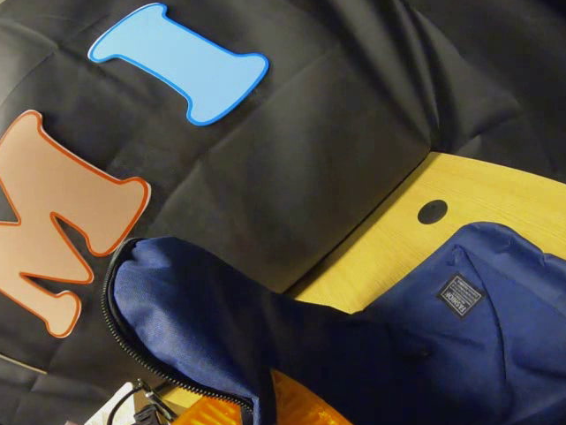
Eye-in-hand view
* **distance camera to pixel x=417, y=227:** 17.0 in
* **closer to viewer pixel x=222, y=94 vs pixel x=464, y=161:** pixel x=222, y=94
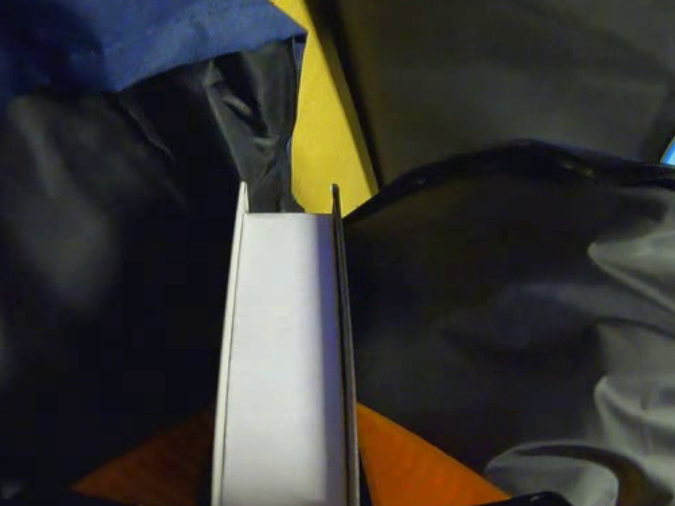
* **distance camera to the book at x=286, y=424:** 4.3 in
* **closer to viewer pixel x=424, y=98 vs pixel x=184, y=470:** pixel x=184, y=470
